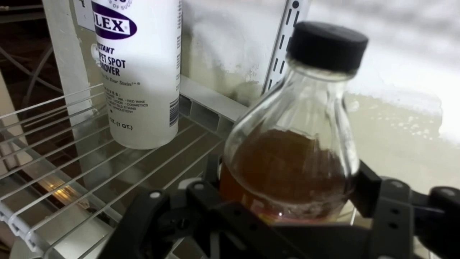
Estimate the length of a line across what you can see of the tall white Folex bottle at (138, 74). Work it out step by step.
Real size ≈ 7.5 cm
Edges: (102, 74), (179, 74)
Apparent size = 179 - 102 = 77 px
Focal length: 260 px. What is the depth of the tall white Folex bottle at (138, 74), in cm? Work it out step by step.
Depth = focal length * real size / apparent size = 260 * 7.5 / 77 = 25.3 cm
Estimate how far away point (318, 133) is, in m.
0.121
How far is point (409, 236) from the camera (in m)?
0.081
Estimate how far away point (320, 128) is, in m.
0.121
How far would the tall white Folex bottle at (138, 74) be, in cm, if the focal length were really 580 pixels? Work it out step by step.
Depth = focal length * real size / apparent size = 580 * 7.5 / 77 = 56.5 cm
